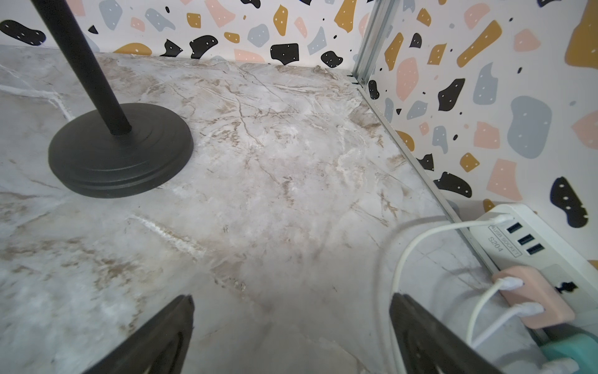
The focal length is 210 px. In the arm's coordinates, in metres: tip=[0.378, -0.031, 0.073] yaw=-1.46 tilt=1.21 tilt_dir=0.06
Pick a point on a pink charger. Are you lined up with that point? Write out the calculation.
Pink charger: pixel (536, 291)
Where the gripper would land if it went straight down: (282, 332)
Offset right in the image ≈ 0.197 m
Offset up in the image ≈ 0.027 m
Image right, in the arm's axes = (cos(yaw), sin(yaw)) = (cos(-1.46), sin(-1.46)) = (0.111, -0.994)
Image up, in the arm's axes = (-sin(yaw), cos(yaw)) = (0.994, 0.111)
Move = offset right · image right + offset up · image up = 0.197 · (0.111, -0.994) + 0.027 · (0.994, 0.111) = (0.049, -0.193) m
Goal = tip + move = (0.378, -0.031) + (0.049, -0.193) = (0.427, -0.224) m
Distance to move = √(0.049² + (-0.193)²) = 0.199 m
Lined up (within 0.02 m)? 0.199 ≥ 0.02, so no
